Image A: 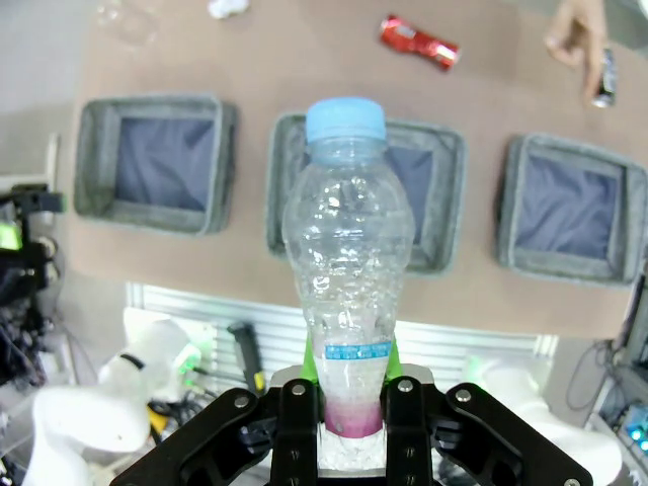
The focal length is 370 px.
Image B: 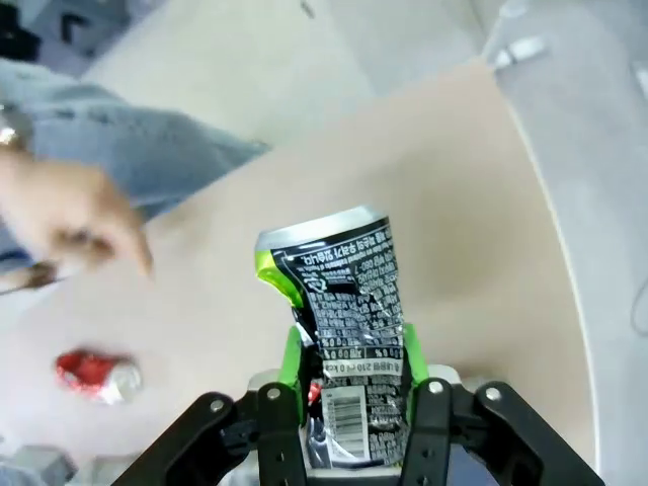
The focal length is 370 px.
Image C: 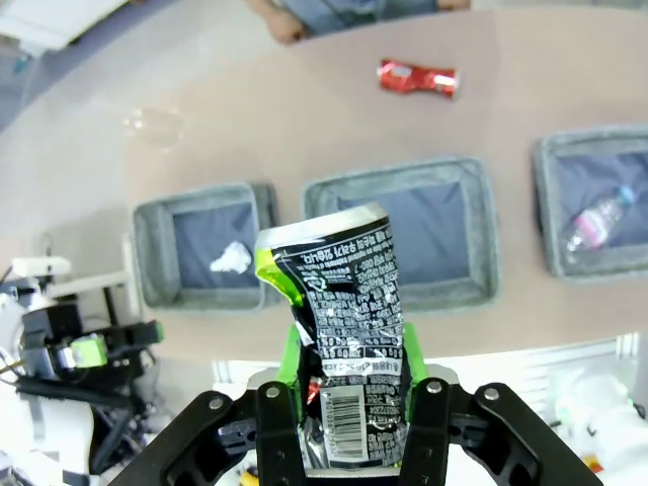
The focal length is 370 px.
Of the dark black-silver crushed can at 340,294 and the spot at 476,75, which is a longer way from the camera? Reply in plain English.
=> The farther one is the spot at 476,75.
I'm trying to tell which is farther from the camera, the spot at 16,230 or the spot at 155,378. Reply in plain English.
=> I'd go with the spot at 16,230.
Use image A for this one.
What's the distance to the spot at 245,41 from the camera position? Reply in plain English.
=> The spot at 245,41 sits about 565 millimetres away.
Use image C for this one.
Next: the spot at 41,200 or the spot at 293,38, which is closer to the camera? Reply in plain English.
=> It's the spot at 293,38.
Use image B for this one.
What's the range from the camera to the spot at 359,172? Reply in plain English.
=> Estimated at 295 millimetres.
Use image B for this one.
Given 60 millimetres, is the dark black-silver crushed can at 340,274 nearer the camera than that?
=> no
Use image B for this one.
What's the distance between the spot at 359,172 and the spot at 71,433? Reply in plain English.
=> Roughly 609 millimetres.
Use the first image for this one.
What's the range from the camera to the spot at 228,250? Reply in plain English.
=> The depth is 639 millimetres.
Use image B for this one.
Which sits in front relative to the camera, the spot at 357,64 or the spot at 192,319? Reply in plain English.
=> The spot at 192,319 is the nearer one.
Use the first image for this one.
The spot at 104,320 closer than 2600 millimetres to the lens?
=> yes
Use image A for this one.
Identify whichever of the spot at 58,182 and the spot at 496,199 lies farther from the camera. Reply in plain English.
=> The spot at 58,182 sits farther back.
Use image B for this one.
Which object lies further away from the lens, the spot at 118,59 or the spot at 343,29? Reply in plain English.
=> The spot at 118,59, by depth.
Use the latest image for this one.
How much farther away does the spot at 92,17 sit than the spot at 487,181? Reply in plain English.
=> Around 1323 millimetres deeper.
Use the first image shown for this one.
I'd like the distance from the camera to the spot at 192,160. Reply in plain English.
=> It's about 608 millimetres away.
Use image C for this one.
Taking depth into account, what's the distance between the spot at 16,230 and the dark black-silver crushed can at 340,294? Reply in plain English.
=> roughly 3507 millimetres
